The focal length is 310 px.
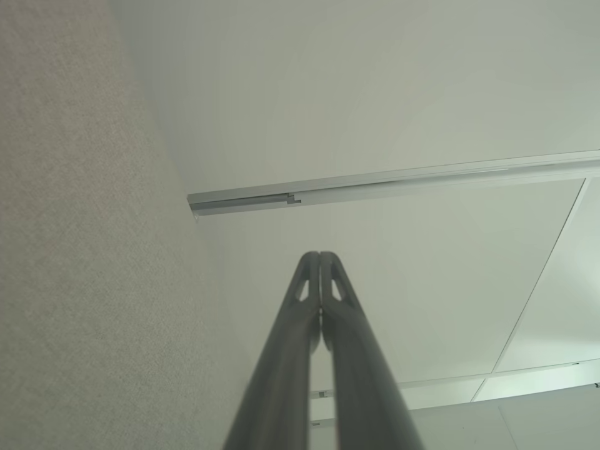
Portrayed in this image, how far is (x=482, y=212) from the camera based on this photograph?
773mm

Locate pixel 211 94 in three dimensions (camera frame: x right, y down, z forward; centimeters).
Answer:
(-16.7, -24.9, 60.8)

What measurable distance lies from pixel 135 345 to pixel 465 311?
1.036 meters

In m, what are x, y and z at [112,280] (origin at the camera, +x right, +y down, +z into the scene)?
(-0.139, 0.042, 0.233)

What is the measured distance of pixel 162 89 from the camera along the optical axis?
1.967 feet

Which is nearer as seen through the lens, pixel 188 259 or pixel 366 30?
pixel 188 259

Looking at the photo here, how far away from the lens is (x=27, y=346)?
161 millimetres

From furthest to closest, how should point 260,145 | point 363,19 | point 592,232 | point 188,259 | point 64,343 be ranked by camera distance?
point 592,232 → point 260,145 → point 363,19 → point 188,259 → point 64,343

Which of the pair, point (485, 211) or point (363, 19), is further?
point (485, 211)

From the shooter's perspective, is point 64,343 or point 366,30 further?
point 366,30

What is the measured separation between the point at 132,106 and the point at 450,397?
1595 mm

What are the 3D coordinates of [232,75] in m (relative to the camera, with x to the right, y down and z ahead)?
(-0.123, -0.277, 0.589)

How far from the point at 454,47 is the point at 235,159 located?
19.21 inches

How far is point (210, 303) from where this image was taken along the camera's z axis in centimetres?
43.1

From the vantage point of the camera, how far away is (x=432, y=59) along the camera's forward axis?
0.573 meters

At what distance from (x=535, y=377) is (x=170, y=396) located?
1.602 meters

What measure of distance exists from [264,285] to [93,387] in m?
0.730

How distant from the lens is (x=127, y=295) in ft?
0.815

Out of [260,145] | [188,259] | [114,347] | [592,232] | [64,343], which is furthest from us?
[592,232]

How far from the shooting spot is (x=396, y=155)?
27.11 inches

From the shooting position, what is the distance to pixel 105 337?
21.6cm

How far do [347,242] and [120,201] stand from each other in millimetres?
642

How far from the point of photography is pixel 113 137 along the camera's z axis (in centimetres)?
26.7
